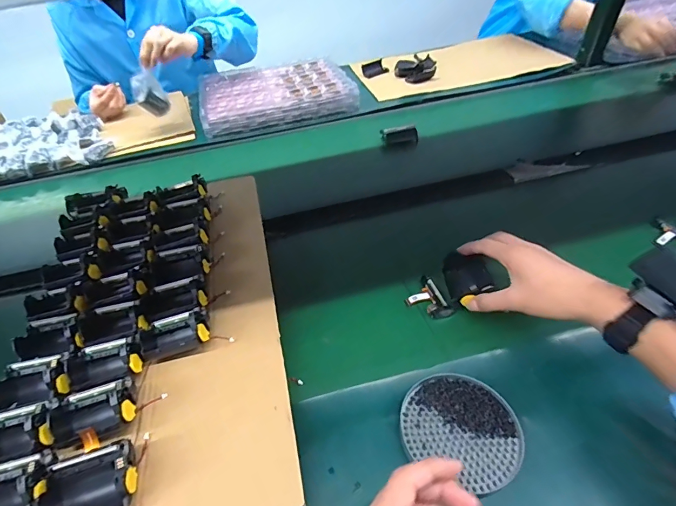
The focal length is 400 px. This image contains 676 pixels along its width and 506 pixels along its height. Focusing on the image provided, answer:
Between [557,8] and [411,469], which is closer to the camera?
[411,469]

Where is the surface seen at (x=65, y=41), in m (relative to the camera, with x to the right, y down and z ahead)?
(-0.755, -0.586, 1.030)

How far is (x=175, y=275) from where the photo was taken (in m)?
0.502

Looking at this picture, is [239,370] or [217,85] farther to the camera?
[217,85]

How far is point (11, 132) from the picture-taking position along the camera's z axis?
0.886 meters

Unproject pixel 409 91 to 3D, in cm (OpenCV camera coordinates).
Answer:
(18.2, -42.1, 106.0)

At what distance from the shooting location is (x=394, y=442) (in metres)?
0.418

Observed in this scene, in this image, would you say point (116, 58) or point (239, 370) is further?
point (116, 58)

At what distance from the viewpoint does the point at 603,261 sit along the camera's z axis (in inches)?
24.73

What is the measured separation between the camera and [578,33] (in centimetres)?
106.4

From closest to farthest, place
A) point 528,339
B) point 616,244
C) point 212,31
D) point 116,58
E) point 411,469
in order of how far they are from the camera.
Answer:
point 411,469 < point 528,339 < point 616,244 < point 212,31 < point 116,58

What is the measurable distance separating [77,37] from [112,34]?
0.096 metres

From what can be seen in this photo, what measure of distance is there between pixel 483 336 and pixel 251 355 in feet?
0.916

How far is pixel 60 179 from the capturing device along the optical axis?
80.2 centimetres

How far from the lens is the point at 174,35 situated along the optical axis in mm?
807

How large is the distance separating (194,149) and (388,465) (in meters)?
0.736

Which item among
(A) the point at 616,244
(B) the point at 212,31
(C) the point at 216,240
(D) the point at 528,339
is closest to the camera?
(D) the point at 528,339

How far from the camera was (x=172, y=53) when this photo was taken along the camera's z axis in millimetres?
796

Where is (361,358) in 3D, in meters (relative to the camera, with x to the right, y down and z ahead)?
(0.028, 0.133, 0.507)

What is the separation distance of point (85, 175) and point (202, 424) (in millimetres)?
661

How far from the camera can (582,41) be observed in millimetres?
1046

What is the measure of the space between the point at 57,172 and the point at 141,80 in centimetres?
27.2

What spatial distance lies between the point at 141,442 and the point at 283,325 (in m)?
0.222
